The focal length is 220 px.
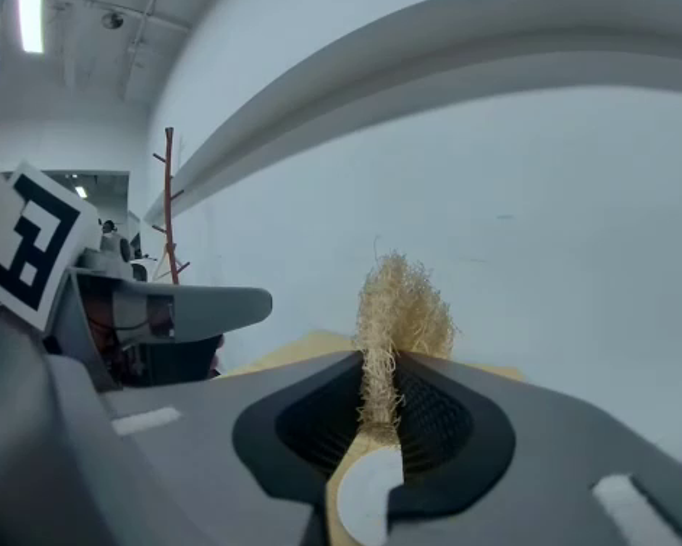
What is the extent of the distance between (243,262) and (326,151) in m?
0.623

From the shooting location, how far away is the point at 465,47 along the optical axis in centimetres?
27.5

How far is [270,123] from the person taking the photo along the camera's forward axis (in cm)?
67.7

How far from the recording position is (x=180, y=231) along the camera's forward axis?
62.22 inches

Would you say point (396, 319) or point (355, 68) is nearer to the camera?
point (396, 319)

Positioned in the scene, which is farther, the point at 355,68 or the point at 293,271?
the point at 293,271

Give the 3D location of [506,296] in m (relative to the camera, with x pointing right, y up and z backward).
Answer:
(0.322, -0.055, -0.360)

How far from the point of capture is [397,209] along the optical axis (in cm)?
47.3

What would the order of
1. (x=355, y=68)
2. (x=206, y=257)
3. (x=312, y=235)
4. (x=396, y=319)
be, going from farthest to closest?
(x=206, y=257)
(x=312, y=235)
(x=355, y=68)
(x=396, y=319)

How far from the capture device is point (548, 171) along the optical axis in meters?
0.261

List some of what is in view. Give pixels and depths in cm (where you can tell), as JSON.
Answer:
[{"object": "plate", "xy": [365, 500]}, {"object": "scrubber", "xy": [400, 299], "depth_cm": 11.4}]

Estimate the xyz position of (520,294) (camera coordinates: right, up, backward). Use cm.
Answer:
(34.4, -5.3, -34.2)

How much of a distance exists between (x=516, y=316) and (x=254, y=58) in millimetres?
1010

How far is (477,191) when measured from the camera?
356 millimetres

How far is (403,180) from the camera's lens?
448mm

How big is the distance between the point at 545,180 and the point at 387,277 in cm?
40.9

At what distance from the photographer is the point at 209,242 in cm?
119.5

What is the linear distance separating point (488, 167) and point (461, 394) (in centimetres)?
43.5
